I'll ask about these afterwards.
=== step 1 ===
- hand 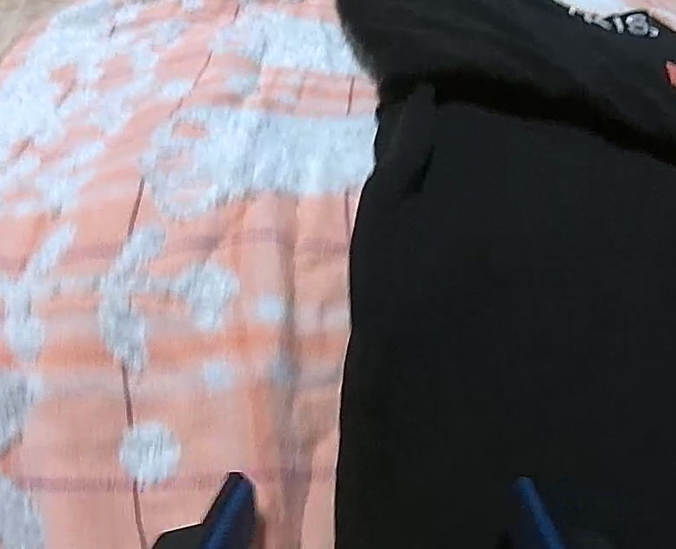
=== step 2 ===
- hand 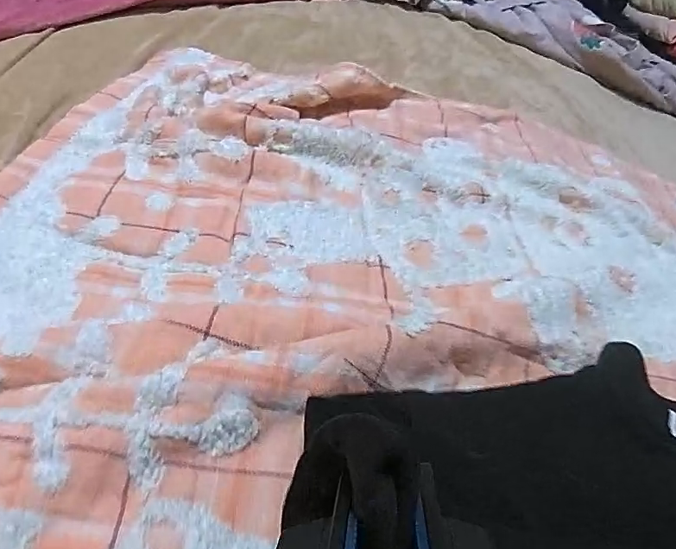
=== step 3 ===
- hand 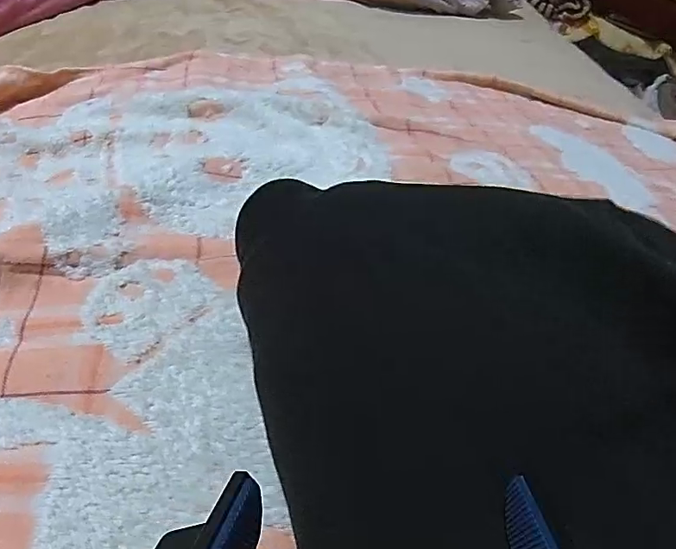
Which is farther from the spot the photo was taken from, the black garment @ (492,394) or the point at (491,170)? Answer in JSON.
{"result": "point at (491,170)"}
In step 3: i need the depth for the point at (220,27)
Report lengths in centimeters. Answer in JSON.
{"result_cm": 57.8}
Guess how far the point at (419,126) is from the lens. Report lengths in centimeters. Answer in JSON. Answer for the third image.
{"result_cm": 40.8}
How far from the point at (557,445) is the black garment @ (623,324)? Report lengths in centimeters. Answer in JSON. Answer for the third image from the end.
{"result_cm": 5.2}
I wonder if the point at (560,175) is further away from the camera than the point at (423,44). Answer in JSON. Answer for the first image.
{"result": false}
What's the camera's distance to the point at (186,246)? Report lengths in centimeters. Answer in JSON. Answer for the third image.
{"result_cm": 26.2}
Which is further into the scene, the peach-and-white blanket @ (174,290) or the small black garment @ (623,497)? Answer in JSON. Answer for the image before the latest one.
{"result": "peach-and-white blanket"}
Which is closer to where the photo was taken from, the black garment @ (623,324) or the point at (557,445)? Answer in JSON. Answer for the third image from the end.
{"result": "point at (557,445)"}
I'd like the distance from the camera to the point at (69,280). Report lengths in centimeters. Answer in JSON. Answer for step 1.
{"result_cm": 15.9}
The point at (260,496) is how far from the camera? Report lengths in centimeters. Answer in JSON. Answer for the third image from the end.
{"result_cm": 12.8}
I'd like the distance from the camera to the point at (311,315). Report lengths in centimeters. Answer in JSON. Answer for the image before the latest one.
{"result_cm": 22.9}
